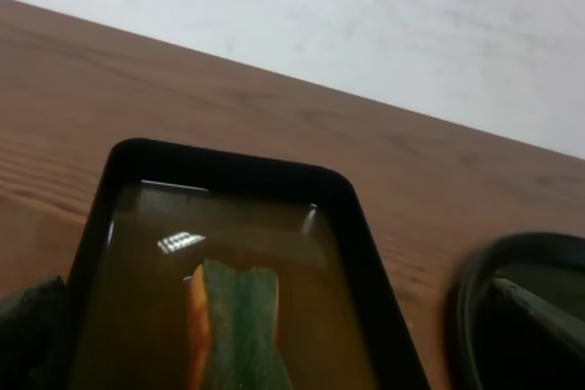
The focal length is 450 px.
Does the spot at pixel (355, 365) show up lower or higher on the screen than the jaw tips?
Lower
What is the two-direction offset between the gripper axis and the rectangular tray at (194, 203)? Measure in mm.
63 millimeters left / 124 millimeters down
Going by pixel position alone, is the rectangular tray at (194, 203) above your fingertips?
Yes
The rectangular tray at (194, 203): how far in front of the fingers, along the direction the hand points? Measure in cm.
Around 22 centimeters
